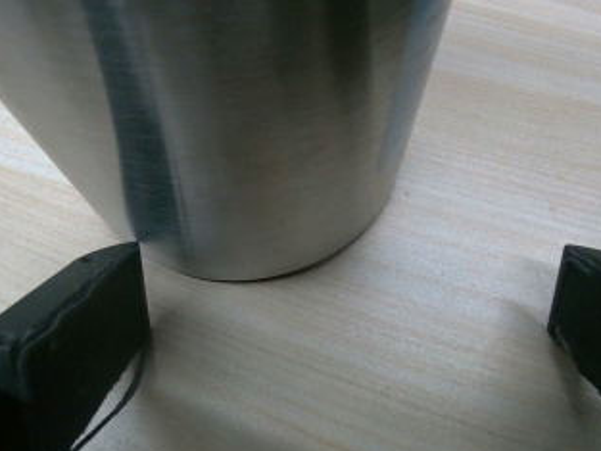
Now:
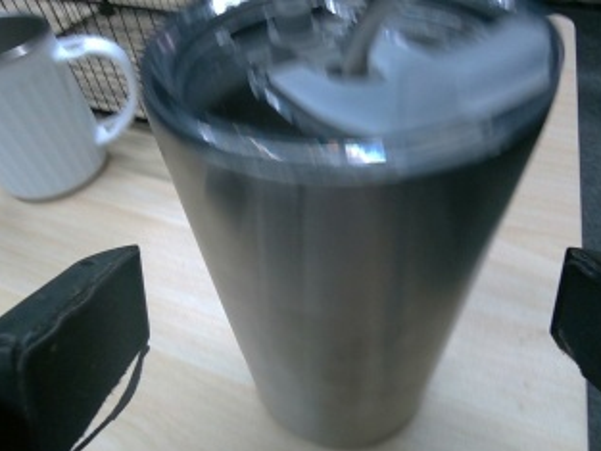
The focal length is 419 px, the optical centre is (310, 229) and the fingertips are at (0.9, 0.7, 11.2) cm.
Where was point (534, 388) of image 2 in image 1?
[574, 181]
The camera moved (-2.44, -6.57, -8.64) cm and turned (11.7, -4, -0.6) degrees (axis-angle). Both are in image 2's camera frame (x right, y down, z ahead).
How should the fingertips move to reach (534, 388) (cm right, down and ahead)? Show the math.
In image 1: (574, 181)
Lens distortion: small
Corrected for the turn = (574, 181) rotated by (-11.7, 4, 0.6) degrees = (616, 270)
Disparity in y = 270 - 388 = -118 px
Pixels from centre = 270 - 229 = 41 px
Depth = (focal length * move down - pixels from centre * move ahead) / disparity = (419 * (-6.57) - 41 * (-8.64)) / (-118) = (-2752.83 - (-354.24)) / (-118) = -2398.59 / (-118) = 20.3 cm
Right of the camera: about 11.0 cm
Down from the camera: about 7.8 cm
Offset = (right, down, depth) - fingertips = (11.0, 7.8, 20.3) - (0.9, 0.7, 11.2) = (10.1, 7.1, 9.1) cm
Between the fingers? no
